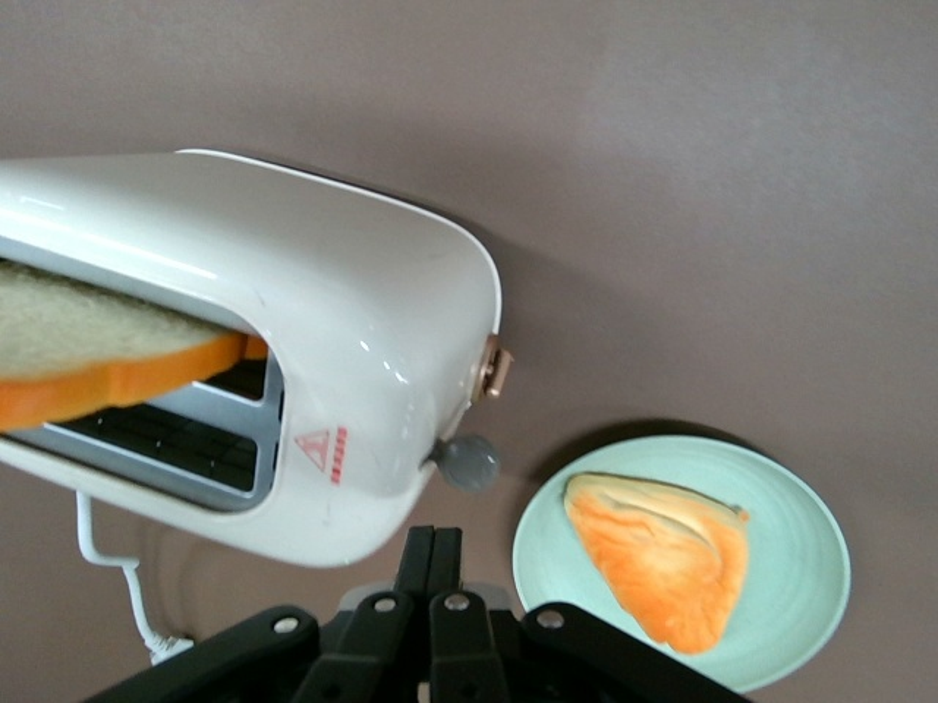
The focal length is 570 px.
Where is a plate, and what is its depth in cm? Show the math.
Pixel: (796, 589)
Edges: (538, 491), (844, 610)
Apparent size = √((844 − 538)² + (610 − 491)²) = 328 px
Actual size ≈ 19.5 cm
Distance = focal length × actual size ÷ apparent size = 570 × 19.5 ÷ 328 = 33.9 cm
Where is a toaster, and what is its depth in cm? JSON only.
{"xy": [290, 457], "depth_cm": 20.4}
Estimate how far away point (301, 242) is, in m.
0.20
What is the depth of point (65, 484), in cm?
23.7
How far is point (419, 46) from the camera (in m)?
0.30
